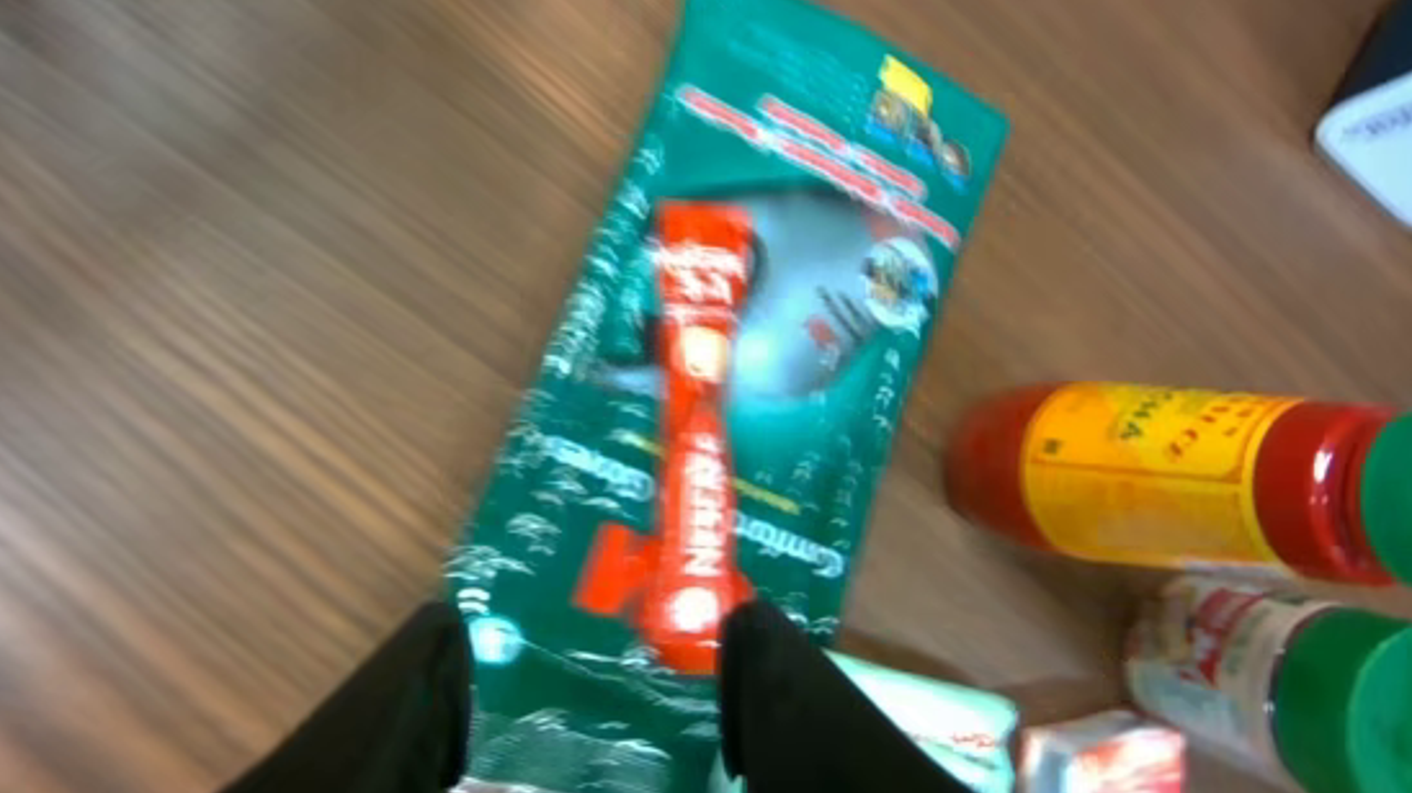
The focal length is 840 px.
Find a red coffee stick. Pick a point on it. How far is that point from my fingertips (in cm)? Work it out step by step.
Where the fingertips would meet: at (597, 647), depth ≈ 9.5 cm
Red coffee stick: at (691, 596), depth ≈ 26.9 cm
Forward = object depth - fingertip depth = 26.9 - 9.5 = 17.4 cm
Right of the fingertips ≈ 2.8 cm
Down from the fingertips ≈ 4.5 cm
Distance = √(forward² + right² + down²) = √(17.4² + 2.8² + 4.5²) = 18.2 cm
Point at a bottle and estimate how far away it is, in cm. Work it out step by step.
Position in the image: (1109, 469)
Opposite edges: (1182, 566), (1197, 392)
Apparent size = √((1197 - 1182)² + (566 - 392)²) = 175 px
Real size ≈ 5.0 cm
Distance from the camera = focal length × real size / apparent size = 840 × 5.0 / 175 = 24.0 cm
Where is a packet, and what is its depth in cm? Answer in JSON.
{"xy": [805, 130], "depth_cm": 30.2}
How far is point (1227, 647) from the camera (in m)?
0.295
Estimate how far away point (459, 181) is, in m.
0.288
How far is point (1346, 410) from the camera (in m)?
0.207
